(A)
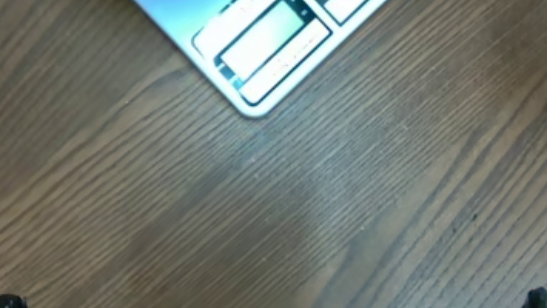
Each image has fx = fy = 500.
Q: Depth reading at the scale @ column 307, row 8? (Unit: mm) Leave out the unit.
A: 302
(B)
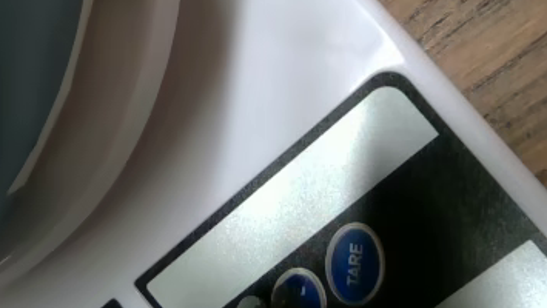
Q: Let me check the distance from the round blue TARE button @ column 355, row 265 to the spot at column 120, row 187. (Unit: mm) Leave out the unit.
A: 50
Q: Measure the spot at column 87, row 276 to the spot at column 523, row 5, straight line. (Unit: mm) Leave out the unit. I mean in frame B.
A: 108
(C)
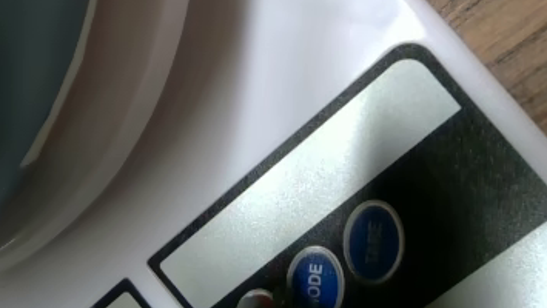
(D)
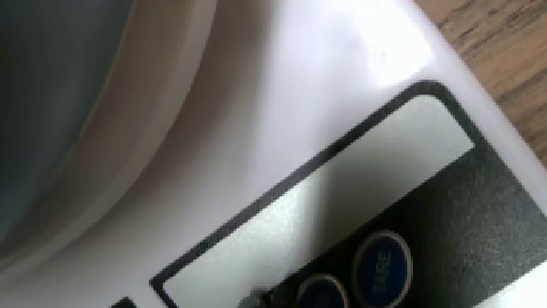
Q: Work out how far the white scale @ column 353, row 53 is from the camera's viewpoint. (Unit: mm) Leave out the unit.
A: 92
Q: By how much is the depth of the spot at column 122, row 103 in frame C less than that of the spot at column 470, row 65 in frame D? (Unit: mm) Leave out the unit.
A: 22
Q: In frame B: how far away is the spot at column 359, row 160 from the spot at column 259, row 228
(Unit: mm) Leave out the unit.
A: 23
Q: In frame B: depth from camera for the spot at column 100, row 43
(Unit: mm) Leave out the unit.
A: 83
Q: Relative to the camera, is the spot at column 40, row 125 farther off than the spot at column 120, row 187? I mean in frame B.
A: No.
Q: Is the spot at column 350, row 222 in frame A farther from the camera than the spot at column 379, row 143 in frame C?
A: Yes.
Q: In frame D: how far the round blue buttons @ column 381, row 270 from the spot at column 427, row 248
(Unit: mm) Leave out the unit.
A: 9
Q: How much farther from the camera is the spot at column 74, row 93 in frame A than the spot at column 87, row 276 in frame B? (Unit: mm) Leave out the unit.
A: 209
